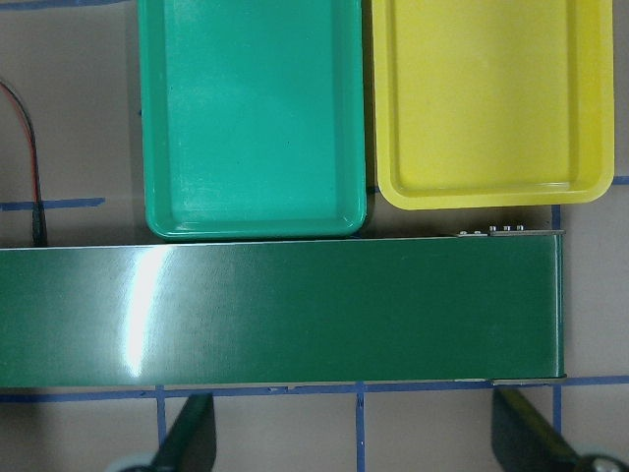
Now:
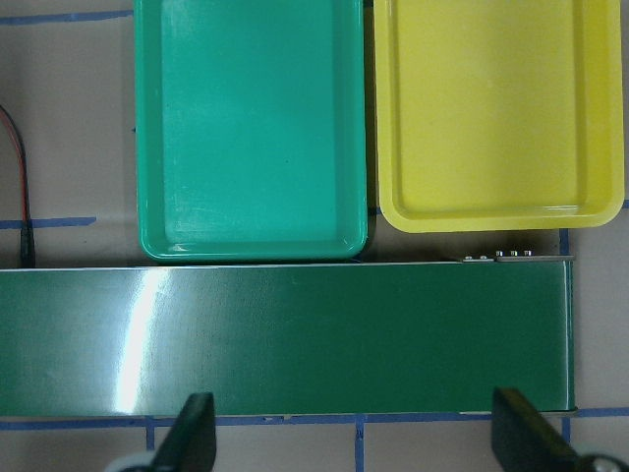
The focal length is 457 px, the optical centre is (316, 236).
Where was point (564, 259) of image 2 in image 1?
[555, 233]
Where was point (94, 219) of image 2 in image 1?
[103, 200]
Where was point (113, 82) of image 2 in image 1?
[118, 65]
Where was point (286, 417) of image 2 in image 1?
[290, 387]
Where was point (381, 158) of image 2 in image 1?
[380, 138]
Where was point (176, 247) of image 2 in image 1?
[182, 226]
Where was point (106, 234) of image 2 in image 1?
[115, 214]
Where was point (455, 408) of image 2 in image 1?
[450, 376]
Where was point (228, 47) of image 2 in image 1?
[230, 31]
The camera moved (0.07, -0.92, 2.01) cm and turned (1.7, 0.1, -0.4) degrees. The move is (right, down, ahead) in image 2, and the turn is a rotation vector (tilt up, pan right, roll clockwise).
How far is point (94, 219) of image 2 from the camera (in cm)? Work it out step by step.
Match in image 1: (103, 200)
Lens distortion: small
Corrected for the turn = (103, 200) rotated by (-1.7, -0.1, 0.4) degrees = (103, 212)
Parallax in x = 103 − 94 = 9 px, too small to triangulate
Depth ≈ 53.1 cm
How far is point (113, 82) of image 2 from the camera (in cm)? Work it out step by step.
Match in image 1: (118, 65)
Lens distortion: small
Corrected for the turn = (118, 65) rotated by (-1.7, -0.1, 0.4) degrees = (120, 79)
Parallax in x = 120 − 113 = 7 px, too small to triangulate
Depth ≈ 52.8 cm
